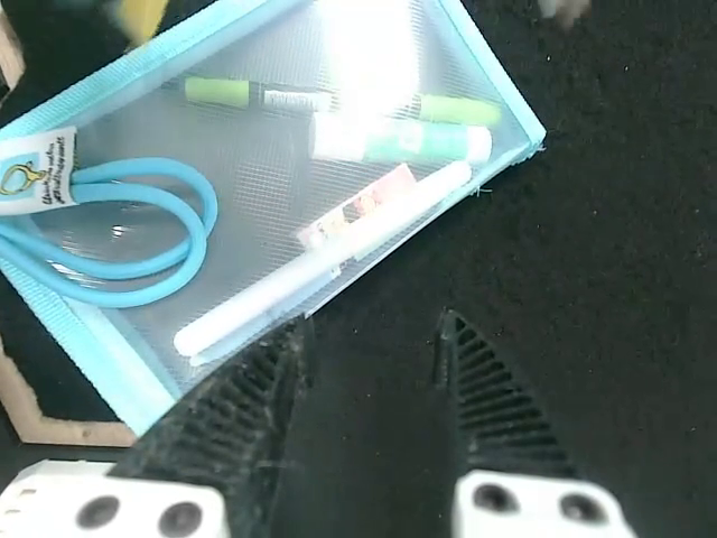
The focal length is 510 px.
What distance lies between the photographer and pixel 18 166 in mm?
187

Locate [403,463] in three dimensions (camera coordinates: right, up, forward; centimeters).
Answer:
(2.5, -9.8, 24.8)

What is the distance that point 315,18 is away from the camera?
0.239 metres

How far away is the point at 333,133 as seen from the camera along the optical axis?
239 mm

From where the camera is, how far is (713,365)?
0.997 feet

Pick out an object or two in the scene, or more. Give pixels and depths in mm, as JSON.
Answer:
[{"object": "green marker", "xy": [241, 92], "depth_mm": 228}, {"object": "white pen", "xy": [324, 265], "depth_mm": 227}]

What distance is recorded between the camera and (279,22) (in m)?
0.234

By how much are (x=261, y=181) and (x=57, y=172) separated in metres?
0.079

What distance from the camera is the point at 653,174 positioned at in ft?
0.962

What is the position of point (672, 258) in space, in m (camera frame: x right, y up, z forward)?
(0.186, 0.002, 0.296)

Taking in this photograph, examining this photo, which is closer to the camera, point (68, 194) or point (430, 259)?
point (68, 194)

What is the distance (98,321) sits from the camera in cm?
20.6

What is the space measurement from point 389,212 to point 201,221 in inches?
3.33

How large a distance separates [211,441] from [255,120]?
17.0 cm

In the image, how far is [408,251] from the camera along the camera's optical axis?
251 mm

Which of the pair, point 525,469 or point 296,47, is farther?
point 296,47

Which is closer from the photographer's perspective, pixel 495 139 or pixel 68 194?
pixel 68 194

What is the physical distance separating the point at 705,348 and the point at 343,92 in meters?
0.258
